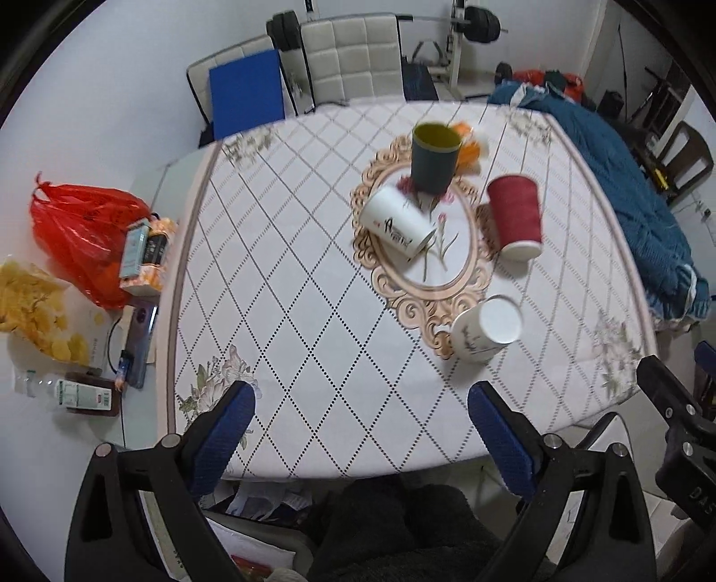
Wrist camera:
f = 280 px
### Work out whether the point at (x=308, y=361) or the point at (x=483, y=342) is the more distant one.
The point at (x=308, y=361)

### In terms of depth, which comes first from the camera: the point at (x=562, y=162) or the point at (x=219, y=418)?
The point at (x=219, y=418)

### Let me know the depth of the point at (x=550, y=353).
Around 31 centimetres

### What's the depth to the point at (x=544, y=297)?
Around 34 centimetres

